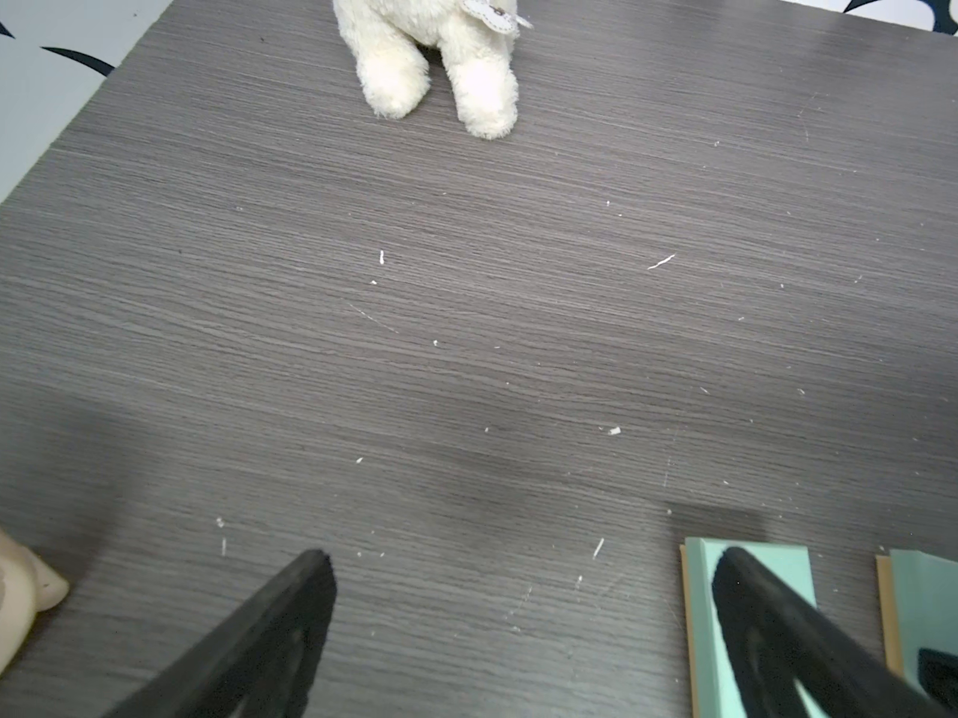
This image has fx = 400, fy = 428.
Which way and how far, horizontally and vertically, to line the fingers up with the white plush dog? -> left by 2.9 cm / up by 14.2 cm
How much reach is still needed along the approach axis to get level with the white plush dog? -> ~25.7 cm
